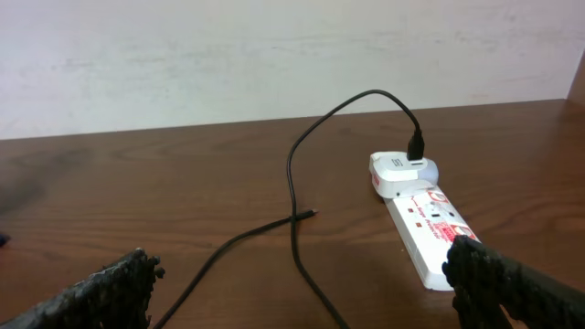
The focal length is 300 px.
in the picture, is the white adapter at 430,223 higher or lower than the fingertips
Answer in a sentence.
In the picture, the white adapter at 430,223 appears higher than the fingertips.
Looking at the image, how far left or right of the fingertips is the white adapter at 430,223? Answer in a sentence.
The lateral shift required before the jaws line up with the white adapter at 430,223 is 13.9 cm right.
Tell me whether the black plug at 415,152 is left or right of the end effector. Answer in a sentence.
Aligning the TCP with the black plug at 415,152 requires a shift to the right.
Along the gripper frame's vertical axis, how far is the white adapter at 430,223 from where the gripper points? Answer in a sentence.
The TCP, moving up or down in gripper coordinates to center on the white adapter at 430,223, needs to go 10.5 cm down.
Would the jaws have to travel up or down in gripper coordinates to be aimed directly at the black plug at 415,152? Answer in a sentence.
For pointing at the black plug at 415,152, the required vertical shift in the gripper frame is down.
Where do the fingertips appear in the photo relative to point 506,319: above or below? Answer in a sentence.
In the photo, the fingertips are above point 506,319.
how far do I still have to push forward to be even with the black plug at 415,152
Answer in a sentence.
The axial distance from the jaws to the black plug at 415,152 is 24.1 cm.
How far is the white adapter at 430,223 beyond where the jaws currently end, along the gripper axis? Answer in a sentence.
The approach depth from the fingertips to the white adapter at 430,223 is about 17.2 cm.
